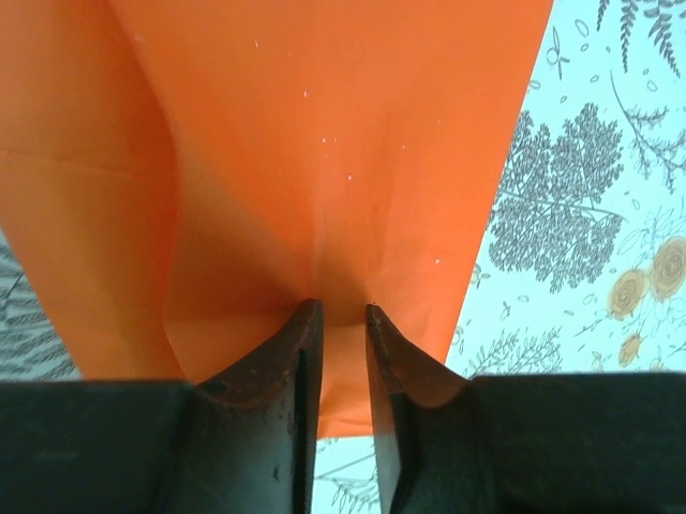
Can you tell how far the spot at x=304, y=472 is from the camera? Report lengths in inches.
Its depth is about 4 in.

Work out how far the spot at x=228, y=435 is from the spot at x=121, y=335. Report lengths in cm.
Around 10 cm, point to point.

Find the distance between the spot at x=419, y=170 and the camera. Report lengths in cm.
Depth: 16 cm.

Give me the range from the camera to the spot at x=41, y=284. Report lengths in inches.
5 in from the camera.

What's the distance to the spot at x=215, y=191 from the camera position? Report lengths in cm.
The depth is 13 cm.

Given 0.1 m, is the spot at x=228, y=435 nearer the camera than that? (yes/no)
Yes.

